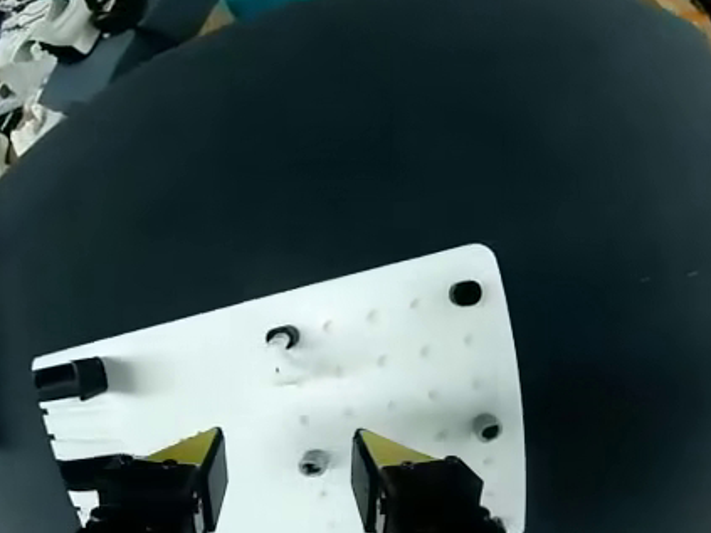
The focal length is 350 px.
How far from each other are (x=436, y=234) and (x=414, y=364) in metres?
0.06

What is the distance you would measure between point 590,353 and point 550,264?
0.05 m

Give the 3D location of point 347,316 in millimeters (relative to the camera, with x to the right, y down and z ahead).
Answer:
(-3, 22, 153)

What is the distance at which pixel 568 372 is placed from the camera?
14.8 centimetres

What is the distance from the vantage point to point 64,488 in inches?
6.46

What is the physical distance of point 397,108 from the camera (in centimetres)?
16.8

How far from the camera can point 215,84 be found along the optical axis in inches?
7.09

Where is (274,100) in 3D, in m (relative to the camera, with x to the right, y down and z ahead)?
(-0.040, -0.092, 0.175)

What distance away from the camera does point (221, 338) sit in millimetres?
156

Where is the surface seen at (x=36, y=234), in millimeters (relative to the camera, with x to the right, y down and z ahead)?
(-236, -32, 186)

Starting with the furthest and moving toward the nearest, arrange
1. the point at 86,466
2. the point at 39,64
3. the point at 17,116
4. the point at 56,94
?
the point at 17,116 > the point at 39,64 > the point at 56,94 > the point at 86,466

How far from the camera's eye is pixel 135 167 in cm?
18.0

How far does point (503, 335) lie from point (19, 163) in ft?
1.25

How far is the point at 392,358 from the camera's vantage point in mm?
150

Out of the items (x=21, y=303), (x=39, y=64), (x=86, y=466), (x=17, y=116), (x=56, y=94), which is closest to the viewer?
(x=86, y=466)

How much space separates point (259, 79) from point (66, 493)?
33.2cm

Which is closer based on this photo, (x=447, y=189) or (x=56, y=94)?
(x=447, y=189)

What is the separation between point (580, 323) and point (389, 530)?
138 millimetres

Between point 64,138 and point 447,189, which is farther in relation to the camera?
point 64,138

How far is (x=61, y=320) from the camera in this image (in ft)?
0.58

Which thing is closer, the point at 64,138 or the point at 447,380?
the point at 447,380

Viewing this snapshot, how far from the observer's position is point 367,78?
17.2 centimetres

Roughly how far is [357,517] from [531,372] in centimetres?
10.9
